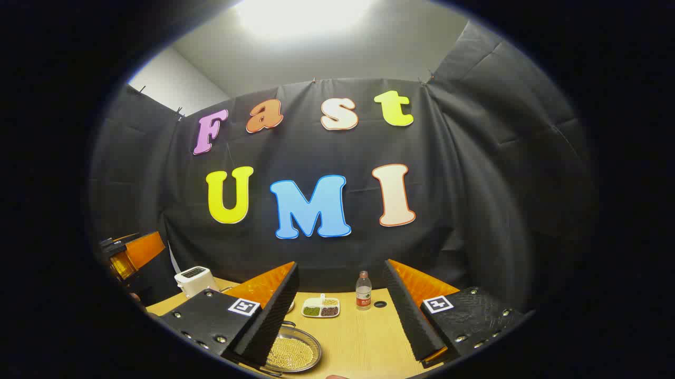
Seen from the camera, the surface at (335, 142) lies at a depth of 68.2 centimeters.
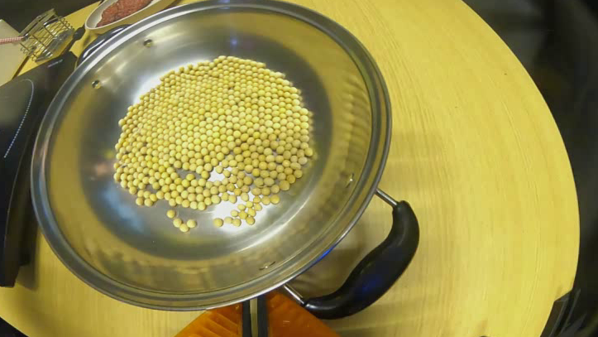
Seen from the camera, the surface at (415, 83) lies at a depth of 24.9 centimeters.
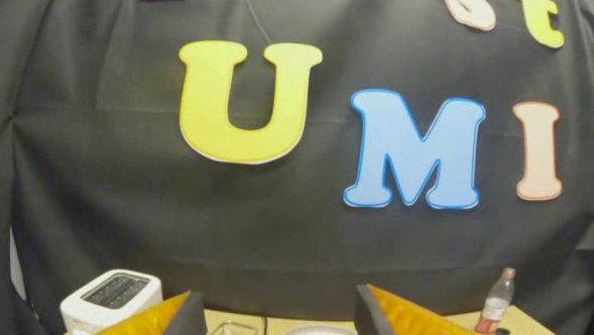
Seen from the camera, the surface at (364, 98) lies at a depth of 70.6 centimeters.
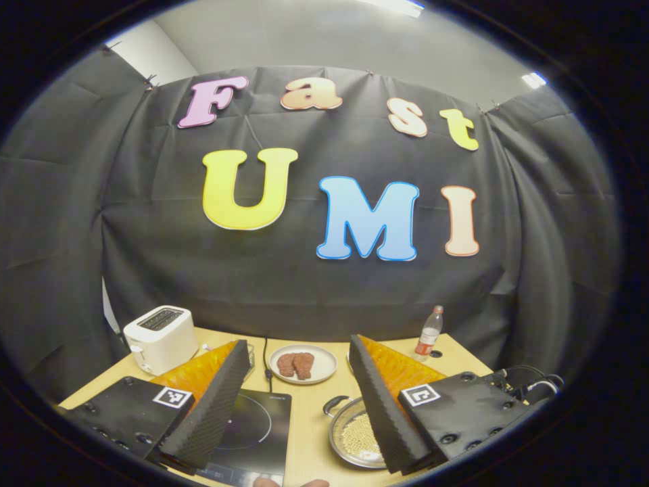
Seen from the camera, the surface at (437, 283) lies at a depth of 72.2 centimeters.
